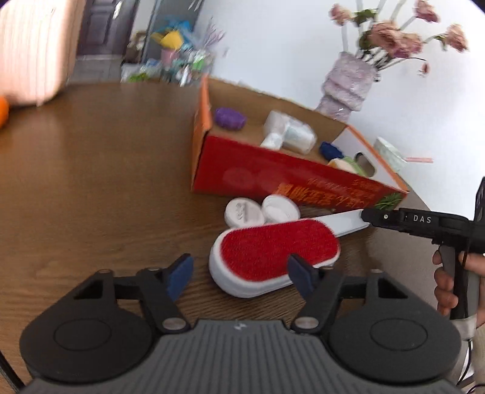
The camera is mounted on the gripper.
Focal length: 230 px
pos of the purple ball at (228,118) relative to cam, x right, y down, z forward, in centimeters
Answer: (-2.3, -13.8, 35.7)
